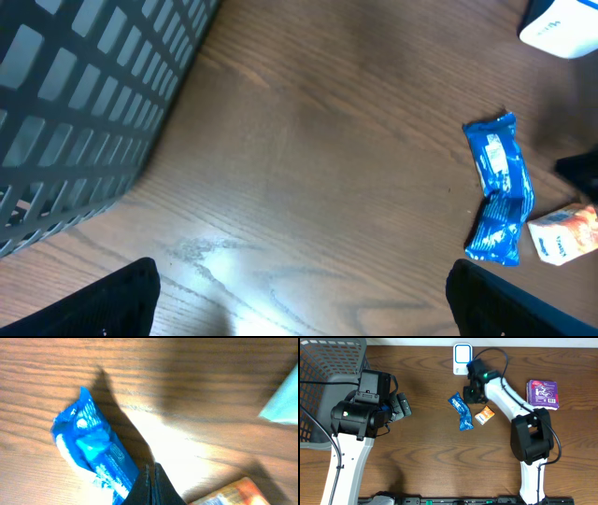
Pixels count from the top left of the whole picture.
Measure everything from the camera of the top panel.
**How far apart are the jaw tips and the orange packet @ (565,233)?**
424 mm

**Left or right: where is the blue packet @ (498,190) relative to the jaws?**
right

**What's the along-axis gap between the gripper tips and the blue packet @ (498,190)?**
259 mm

